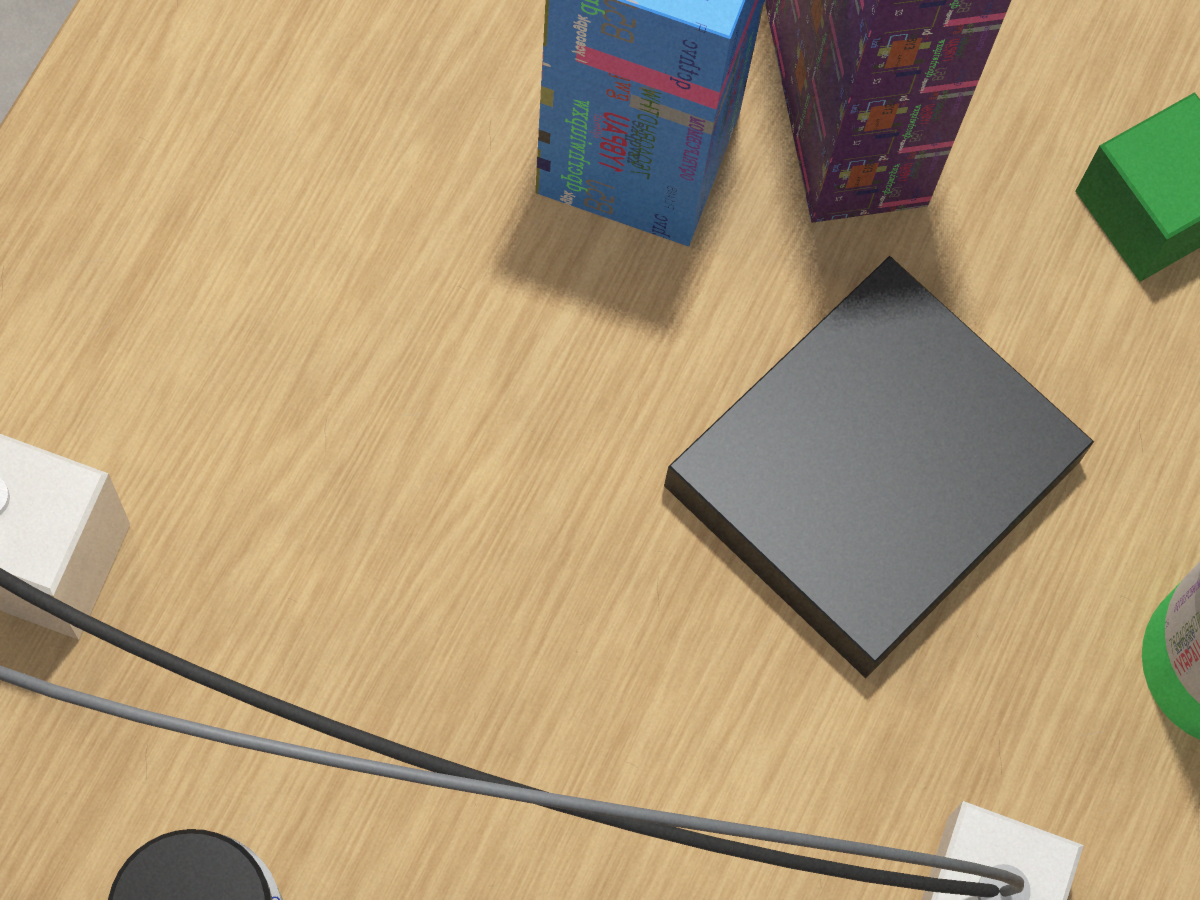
The range from the camera to the spot at (862, 186) is 1147 mm.
The camera's distance to the box @ (876, 465) comes out to 1112 mm.
In camera coordinates, the block @ (1149, 188) has a depth of 1134 mm.
The segment joining the box @ (876, 465) and the block @ (1149, 188) has a length of 172 mm.
The camera's distance to the spot at (581, 196) comes out to 1161 mm.
From where the picture was taken, the spot at (262, 670) is about 1101 mm away.
The actual distance between the spot at (749, 105) and the spot at (652, 175) is close to 101 mm.
